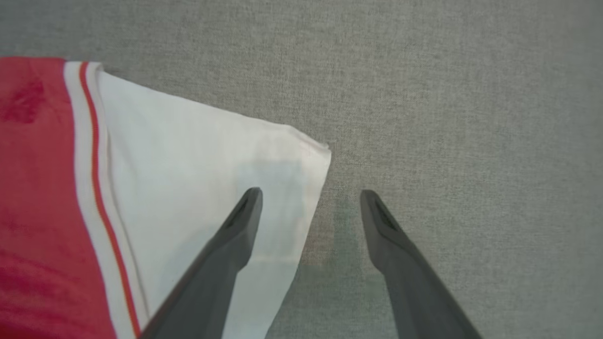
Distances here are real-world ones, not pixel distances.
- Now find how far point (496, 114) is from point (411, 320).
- 150 mm
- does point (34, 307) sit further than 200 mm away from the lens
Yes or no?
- No
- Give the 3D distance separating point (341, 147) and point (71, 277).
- 154 mm
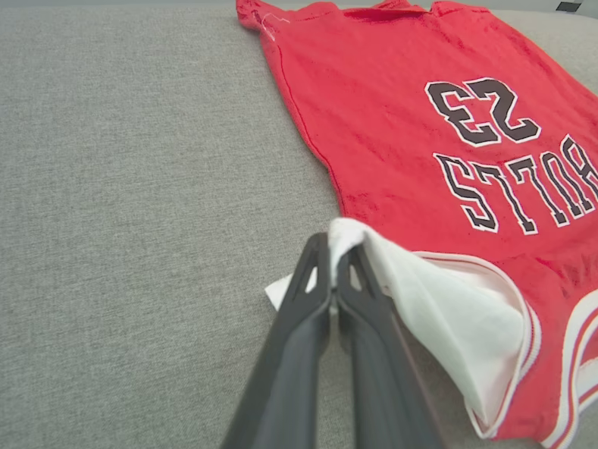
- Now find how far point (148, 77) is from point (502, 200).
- 276 mm
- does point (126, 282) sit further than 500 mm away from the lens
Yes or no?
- No
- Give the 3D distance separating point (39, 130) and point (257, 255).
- 164 mm
